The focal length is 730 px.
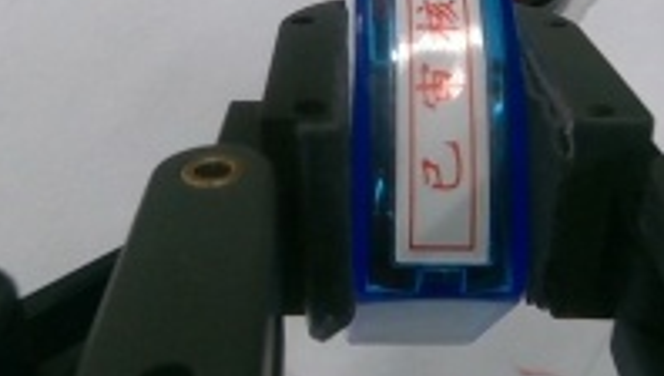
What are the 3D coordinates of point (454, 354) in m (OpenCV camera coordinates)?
(0.033, 0.044, 0.196)

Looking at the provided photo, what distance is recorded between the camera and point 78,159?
21.6 centimetres

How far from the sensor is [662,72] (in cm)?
23.5

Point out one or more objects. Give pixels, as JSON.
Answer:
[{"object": "blue stamp", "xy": [440, 135]}]

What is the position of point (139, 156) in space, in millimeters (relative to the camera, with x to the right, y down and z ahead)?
(-56, -10, 217)

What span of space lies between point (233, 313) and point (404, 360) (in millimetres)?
142

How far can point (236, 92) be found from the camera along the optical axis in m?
0.227

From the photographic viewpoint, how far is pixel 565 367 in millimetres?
195

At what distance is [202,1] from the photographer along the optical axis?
0.789 feet

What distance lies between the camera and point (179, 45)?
0.766 ft

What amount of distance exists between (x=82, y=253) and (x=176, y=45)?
7.2cm

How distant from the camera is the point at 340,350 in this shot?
0.196m

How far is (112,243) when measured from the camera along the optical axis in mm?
206

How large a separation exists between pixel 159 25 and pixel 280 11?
1.54 inches
